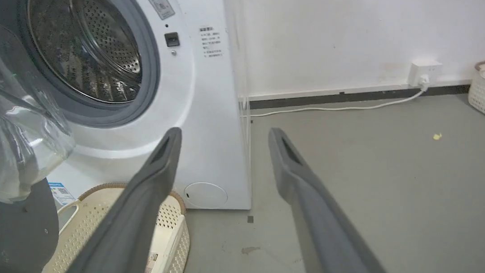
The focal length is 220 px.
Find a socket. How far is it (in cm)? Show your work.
Pixel: (425, 66)
Edge pixels: (410, 70), (437, 77)
Span in pixels = √((437 - 410)² + (77 - 70)²) = 28 px
Actual span ≈ 10.7 cm
Depth = focal length × actual span / span in pixels = 220 × 10.7 / 28 = 84.1 cm
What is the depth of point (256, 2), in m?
0.773
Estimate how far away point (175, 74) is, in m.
0.400
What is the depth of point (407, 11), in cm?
73.2
